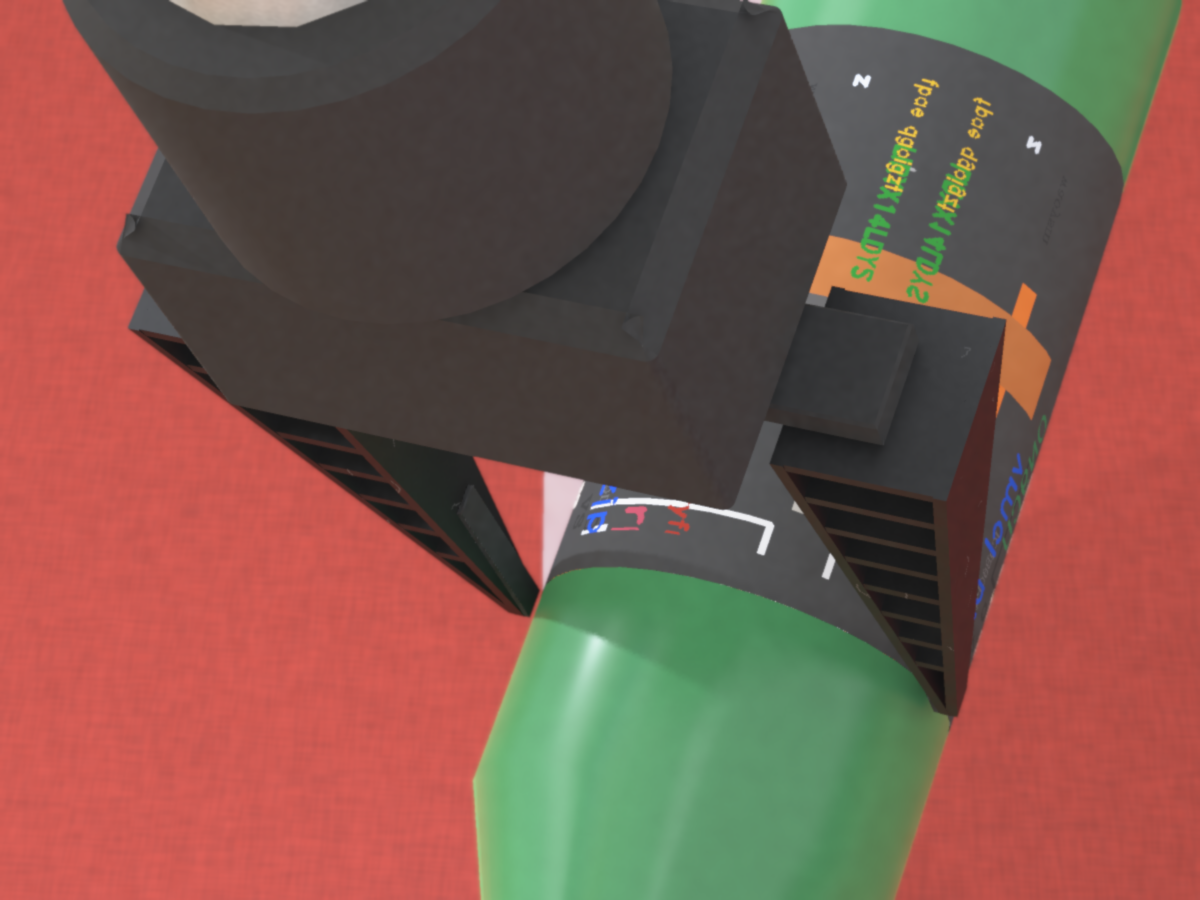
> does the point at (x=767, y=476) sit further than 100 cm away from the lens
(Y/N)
N
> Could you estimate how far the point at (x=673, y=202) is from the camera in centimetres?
48.9 cm
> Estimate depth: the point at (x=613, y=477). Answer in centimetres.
52.5 cm
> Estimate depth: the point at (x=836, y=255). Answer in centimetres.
65.7 cm
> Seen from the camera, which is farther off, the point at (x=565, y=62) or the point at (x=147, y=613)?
the point at (x=147, y=613)
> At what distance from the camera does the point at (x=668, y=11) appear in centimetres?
50.1 cm
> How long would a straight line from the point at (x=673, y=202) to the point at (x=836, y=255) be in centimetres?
17.1 cm
